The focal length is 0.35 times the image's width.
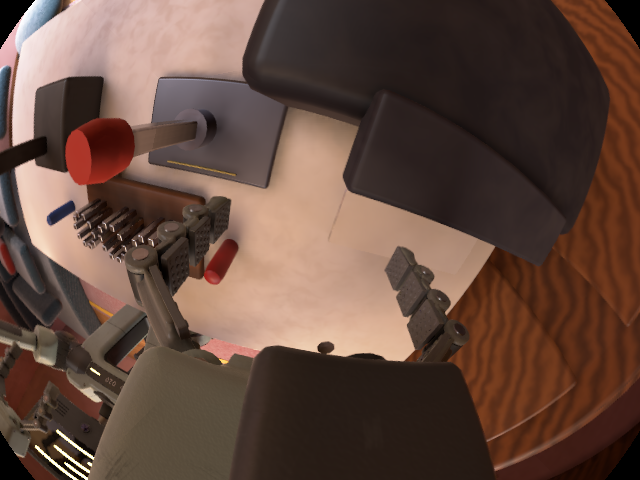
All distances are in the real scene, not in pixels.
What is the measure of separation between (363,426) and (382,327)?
42.7cm

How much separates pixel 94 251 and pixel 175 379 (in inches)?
21.58

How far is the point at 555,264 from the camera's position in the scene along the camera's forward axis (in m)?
0.216

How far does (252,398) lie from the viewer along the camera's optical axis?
17 mm

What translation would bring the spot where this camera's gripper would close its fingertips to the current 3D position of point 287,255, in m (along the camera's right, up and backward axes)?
(-0.041, -0.024, -0.165)

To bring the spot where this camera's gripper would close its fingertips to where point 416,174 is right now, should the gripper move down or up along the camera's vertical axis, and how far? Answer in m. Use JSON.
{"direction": "up", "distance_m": 0.033}

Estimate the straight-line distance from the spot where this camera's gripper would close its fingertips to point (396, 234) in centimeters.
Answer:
11.8

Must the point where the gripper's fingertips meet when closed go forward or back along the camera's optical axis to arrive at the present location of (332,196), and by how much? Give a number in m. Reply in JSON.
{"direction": "forward", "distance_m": 0.122}

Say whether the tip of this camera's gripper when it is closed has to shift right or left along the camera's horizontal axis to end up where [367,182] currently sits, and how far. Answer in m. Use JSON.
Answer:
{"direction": "right", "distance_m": 0.029}

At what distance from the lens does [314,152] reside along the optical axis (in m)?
0.245

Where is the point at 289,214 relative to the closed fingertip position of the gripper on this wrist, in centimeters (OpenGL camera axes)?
(-3.4, 3.0, -13.4)

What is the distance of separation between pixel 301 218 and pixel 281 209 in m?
0.028

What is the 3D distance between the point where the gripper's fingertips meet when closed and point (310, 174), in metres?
0.132

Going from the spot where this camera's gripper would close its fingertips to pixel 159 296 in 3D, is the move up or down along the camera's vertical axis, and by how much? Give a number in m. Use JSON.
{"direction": "down", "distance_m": 0.021}

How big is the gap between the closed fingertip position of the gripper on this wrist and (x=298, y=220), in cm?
14.2

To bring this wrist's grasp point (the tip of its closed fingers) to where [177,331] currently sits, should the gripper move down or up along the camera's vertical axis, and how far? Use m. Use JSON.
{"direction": "down", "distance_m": 0.030}

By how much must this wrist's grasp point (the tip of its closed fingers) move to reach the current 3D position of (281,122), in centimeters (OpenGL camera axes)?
(-3.7, 12.4, -6.7)

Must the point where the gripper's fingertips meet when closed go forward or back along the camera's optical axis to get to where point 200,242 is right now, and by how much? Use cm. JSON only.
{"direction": "back", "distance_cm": 4.6}

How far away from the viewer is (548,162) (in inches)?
4.17

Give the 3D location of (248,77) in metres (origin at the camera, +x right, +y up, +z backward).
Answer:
(-0.040, 0.090, -0.098)
